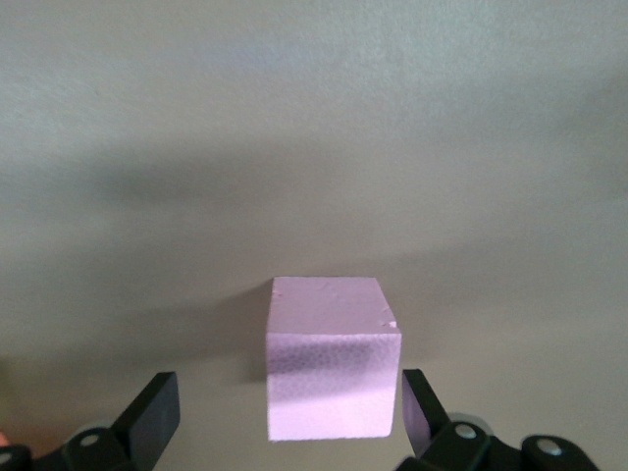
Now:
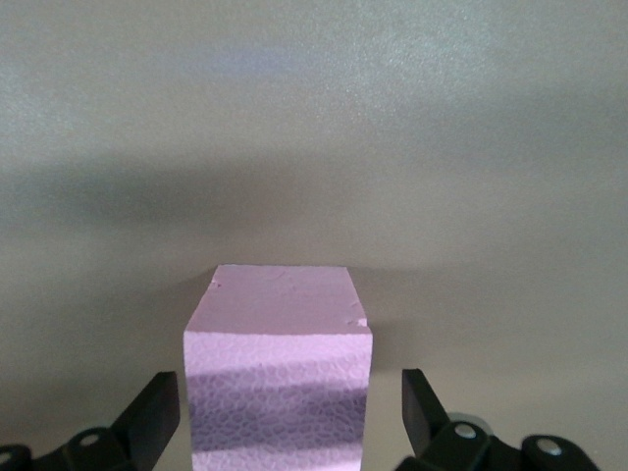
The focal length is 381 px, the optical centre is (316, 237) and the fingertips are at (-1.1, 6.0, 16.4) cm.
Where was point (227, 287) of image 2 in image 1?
[286, 296]
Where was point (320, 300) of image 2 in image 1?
[359, 307]
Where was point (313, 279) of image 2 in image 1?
[351, 288]
